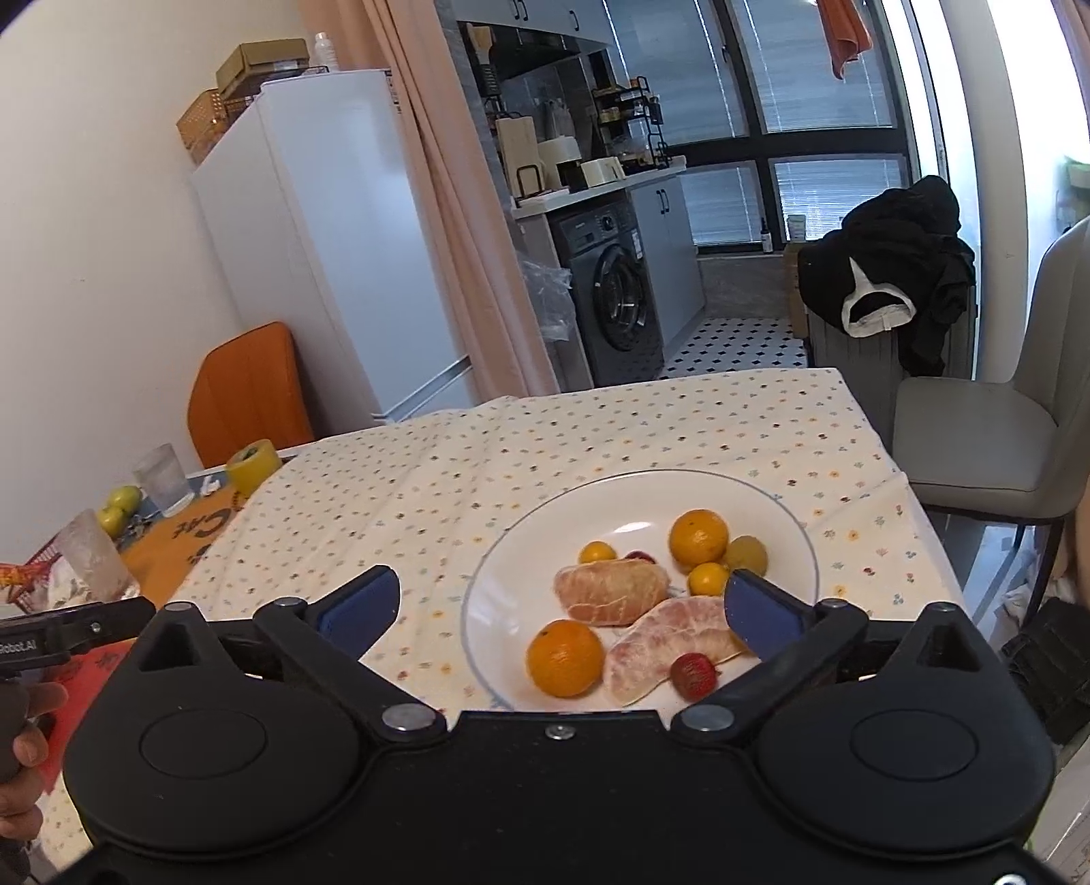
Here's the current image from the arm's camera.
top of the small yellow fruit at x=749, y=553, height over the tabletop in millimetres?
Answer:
It reaches 29 mm.
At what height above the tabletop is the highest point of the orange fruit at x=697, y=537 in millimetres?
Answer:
It reaches 35 mm.
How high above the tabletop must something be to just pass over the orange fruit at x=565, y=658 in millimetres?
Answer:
Its top is 33 mm up.
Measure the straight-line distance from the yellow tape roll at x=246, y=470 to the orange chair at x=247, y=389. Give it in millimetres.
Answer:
About 725 mm.
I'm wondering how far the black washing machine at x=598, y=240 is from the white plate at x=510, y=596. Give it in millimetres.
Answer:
About 1731 mm, straight-line.
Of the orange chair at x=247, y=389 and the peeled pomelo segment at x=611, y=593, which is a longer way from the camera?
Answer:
The more distant is the orange chair.
